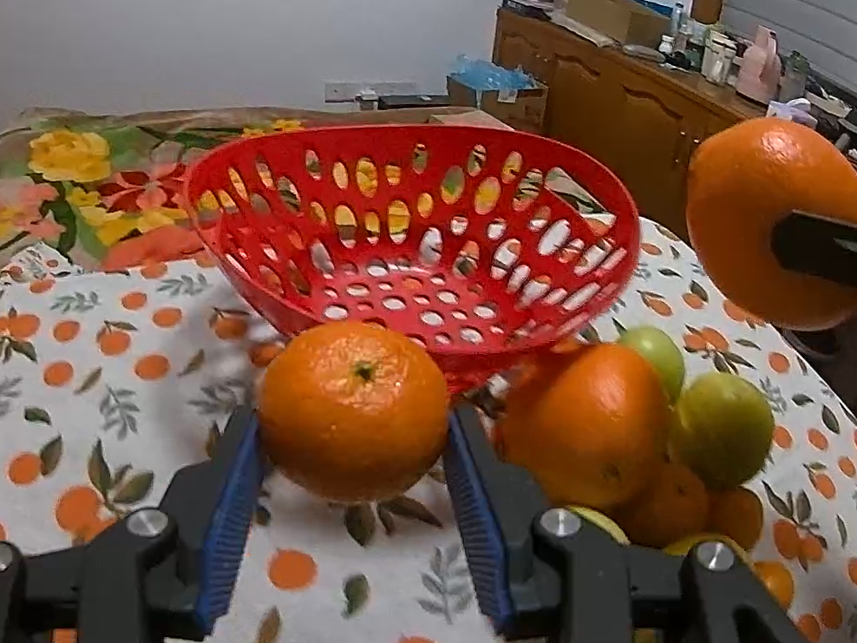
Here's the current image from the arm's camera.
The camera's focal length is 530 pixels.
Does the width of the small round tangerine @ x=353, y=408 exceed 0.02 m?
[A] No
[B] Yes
[B] Yes
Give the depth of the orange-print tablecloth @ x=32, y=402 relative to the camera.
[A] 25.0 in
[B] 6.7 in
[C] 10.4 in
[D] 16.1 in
[C] 10.4 in
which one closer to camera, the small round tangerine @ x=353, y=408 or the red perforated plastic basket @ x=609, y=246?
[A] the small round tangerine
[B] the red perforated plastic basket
[A] the small round tangerine
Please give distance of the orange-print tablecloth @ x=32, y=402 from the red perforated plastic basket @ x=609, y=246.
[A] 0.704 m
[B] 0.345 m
[B] 0.345 m
